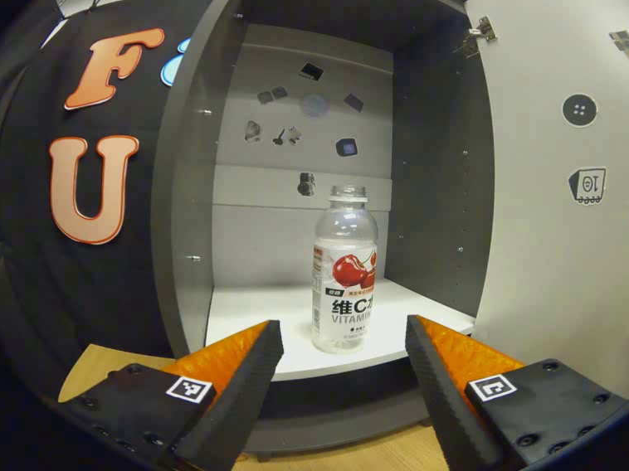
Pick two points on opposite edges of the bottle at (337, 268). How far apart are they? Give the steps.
Actual size ≈ 5.8 cm
Edges: (313, 267), (375, 270)
Apparent size = √((375 − 313)² + (270 − 267)²) = 62 px
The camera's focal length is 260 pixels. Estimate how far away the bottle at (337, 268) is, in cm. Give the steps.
Distance from the camera = focal length × actual size / apparent size = 260 × 5.8 / 62 = 24.3 cm
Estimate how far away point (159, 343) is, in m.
0.489
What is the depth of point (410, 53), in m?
0.484
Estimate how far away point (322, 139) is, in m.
0.493
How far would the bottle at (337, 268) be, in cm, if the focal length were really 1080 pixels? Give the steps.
Distance from the camera = focal length × actual size / apparent size = 1080 × 5.8 / 62 = 101.0 cm
